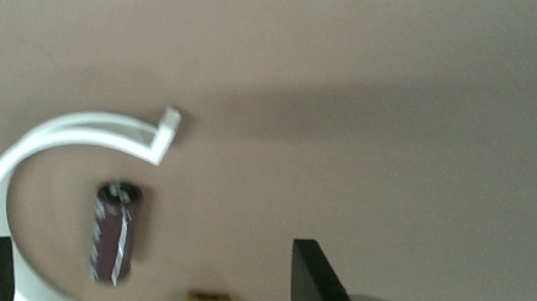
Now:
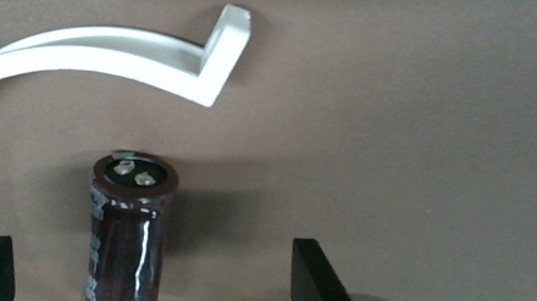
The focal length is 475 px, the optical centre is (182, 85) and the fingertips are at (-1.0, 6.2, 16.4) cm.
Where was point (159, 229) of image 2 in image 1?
[131, 225]
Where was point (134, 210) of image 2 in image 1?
[118, 214]
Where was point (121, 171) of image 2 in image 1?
[112, 192]
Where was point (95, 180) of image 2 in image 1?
[98, 197]
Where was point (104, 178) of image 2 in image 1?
[103, 195]
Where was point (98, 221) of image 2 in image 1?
[98, 218]
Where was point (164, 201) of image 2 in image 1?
[135, 211]
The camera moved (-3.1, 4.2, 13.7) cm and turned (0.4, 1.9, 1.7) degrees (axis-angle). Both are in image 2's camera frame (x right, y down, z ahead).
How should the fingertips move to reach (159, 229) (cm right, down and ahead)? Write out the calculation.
Match in image 1: (131, 225)
Lens distortion: small
With the camera's turn undone = (131, 225) rotated by (-0.4, -1.9, -1.7) degrees = (119, 231)
Parallax in x = 119 - 159 = -40 px
Pixels from centre = 119 - 182 = -63 px
Depth = (focal length * move right - pixels from centre * move ahead) / parallax = (475 * (-3.1) - (-63) * 13.7) / (-40) = (-1472.5 - (-863.1)) / (-40) = -609.4 / (-40) = 15.2 cm
Right of the camera = (x - centre x) * depth / focal length = (159 - 182) * 15.2 / 475 = -0.7 cm
Down from the camera = (y - centre y) * depth / focal length = (229 - 85) * 15.2 / 475 = 4.6 cm
From the fingertips = (right, down, depth) - fingertips = (-0.7, 4.6, 15.2) - (-1.0, 6.2, 16.4) = (0.3, -1.6, -1.2) cm
If I closed now, would that point be between the fingertips? maybe
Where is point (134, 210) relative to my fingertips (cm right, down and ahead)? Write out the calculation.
Match in image 1: (118, 214)
Lens distortion: small
With the camera's turn undone = (118, 214) rotated by (-0.4, -1.9, -1.7) degrees = (106, 220)
Parallax in x = 106 - 134 = -28 px
Pixels from centre = 106 - 182 = -76 px
Depth = (focal length * move right - pixels from centre * move ahead) / parallax = (475 * (-3.1) - (-76) * 13.7) / (-28) = (-1472.5 - (-1041.2)) / (-28) = -431.3 / (-28) = 15.4 cm
Right of the camera = (x - centre x) * depth / focal length = (134 - 182) * 15.4 / 475 = -1.6 cm
Down from the camera = (y - centre y) * depth / focal length = (210 - 85) * 15.4 / 475 = 4.1 cm
From the fingertips = (right, down, depth) - fingertips = (-1.6, 4.1, 15.4) - (-1.0, 6.2, 16.4) = (-0.6, -2.1, -1.0) cm
If I closed now, would that point be between the fingertips? no
